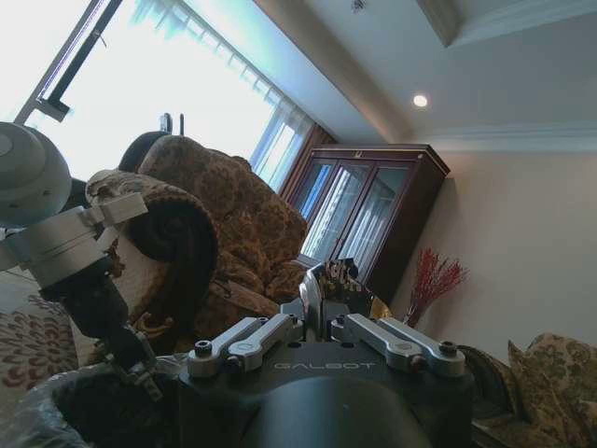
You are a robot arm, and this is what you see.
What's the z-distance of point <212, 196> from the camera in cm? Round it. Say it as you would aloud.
One hundred sixty-three centimetres
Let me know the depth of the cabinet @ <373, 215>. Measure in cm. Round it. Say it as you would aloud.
Three hundred three centimetres
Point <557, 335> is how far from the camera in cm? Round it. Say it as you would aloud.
One hundred eighty-six centimetres
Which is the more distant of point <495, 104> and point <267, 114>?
Point <267, 114>
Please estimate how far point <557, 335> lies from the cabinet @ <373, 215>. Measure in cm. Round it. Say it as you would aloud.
One hundred fifty-one centimetres
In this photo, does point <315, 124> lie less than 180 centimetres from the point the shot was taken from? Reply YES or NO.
NO
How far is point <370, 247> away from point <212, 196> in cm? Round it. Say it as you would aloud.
One hundred fifty-seven centimetres
